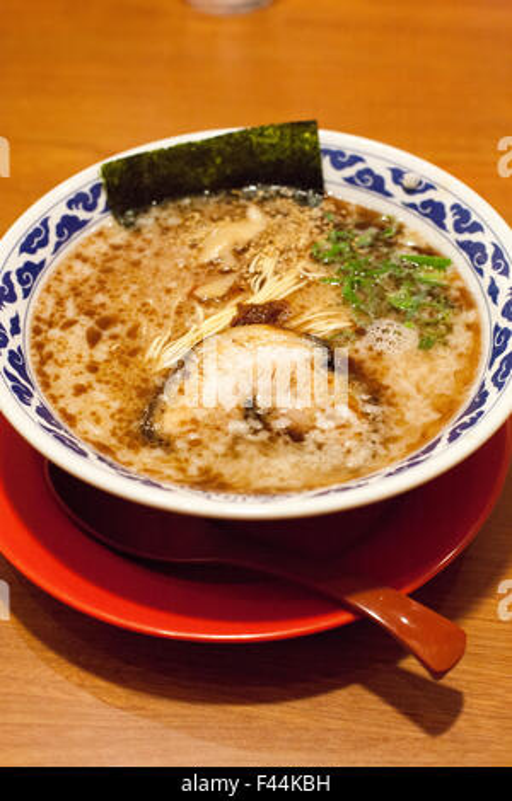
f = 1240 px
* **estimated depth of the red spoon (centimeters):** 42.7
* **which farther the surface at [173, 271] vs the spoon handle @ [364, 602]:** surface at [173, 271]
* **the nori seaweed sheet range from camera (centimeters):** 57.1
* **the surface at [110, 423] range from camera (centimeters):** 46.8
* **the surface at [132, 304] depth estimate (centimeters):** 52.4
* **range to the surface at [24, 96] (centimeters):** 73.1
